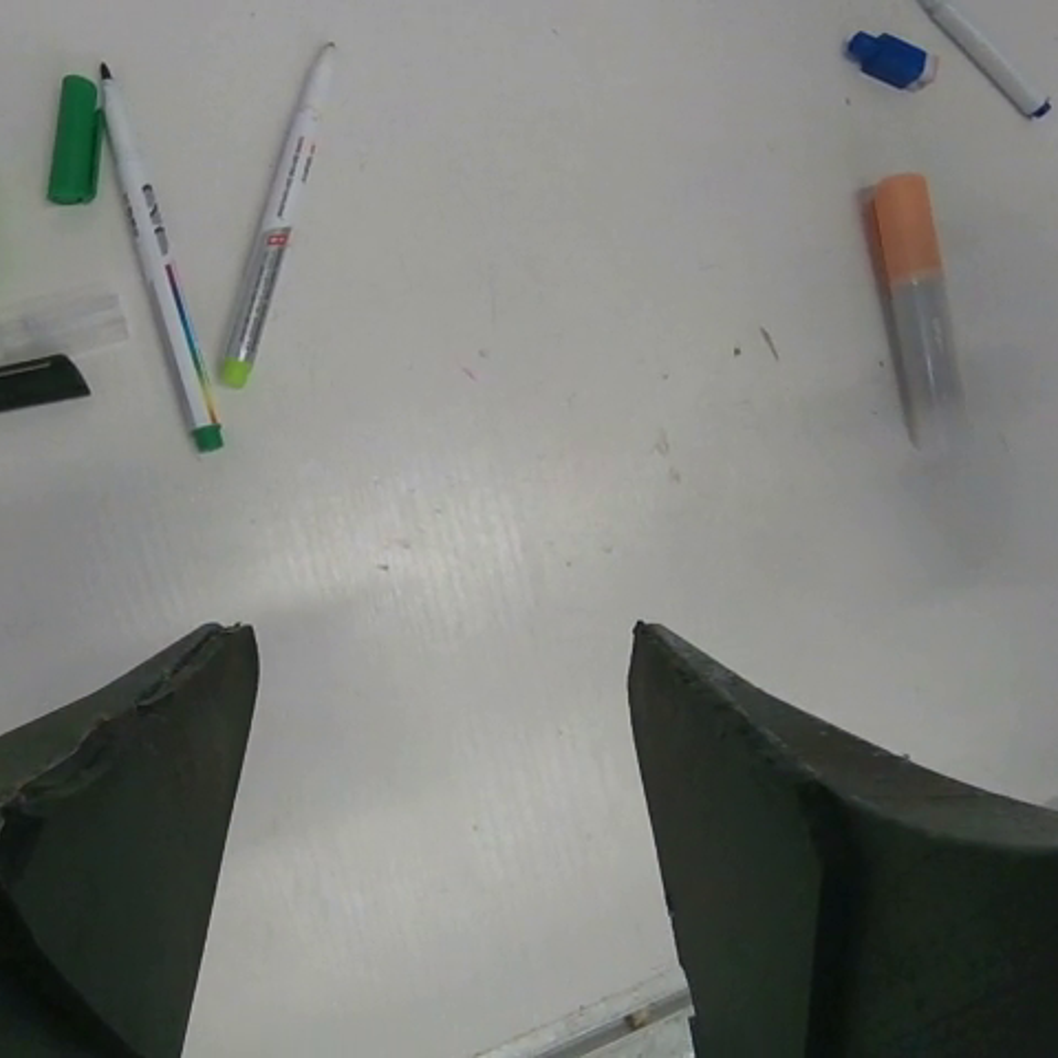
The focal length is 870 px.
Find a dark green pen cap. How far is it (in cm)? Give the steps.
Location: (80, 120)
Opposite edges: (70, 203), (86, 78)
Size in the image = √((86 − 70)² + (203 − 78)²) = 126 px
Real size ≈ 4.2 cm
Distance = focal length × real size / size in the image = 870 × 4.2 / 126 = 29.0 cm
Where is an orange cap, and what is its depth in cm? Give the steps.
Location: (909, 241)
Opposite edges: (896, 177), (915, 279)
Size in the image = √((915 − 896)² + (279 − 177)²) = 104 px
Real size ≈ 4.3 cm
Distance = focal length × real size / size in the image = 870 × 4.3 / 104 = 36.0 cm
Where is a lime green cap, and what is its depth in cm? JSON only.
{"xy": [239, 369], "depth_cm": 29.8}
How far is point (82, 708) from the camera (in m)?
0.102
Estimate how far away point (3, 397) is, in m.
0.273
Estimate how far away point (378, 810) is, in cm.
31.0
